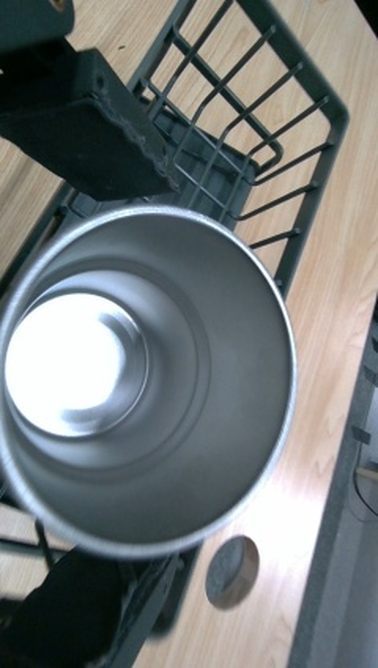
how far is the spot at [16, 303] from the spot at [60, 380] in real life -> Roughly 0.065 metres.
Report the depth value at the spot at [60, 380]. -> Roughly 0.113 metres.
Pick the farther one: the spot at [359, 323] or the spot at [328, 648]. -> The spot at [328, 648].
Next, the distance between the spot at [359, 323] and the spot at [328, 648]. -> Roughly 1.606 metres.
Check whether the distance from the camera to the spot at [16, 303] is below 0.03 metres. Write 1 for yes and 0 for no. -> 0
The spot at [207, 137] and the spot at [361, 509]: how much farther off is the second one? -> Roughly 1.273 metres.
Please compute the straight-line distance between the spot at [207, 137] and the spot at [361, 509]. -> Roughly 1.704 metres.
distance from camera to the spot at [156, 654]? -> Roughly 0.211 metres.
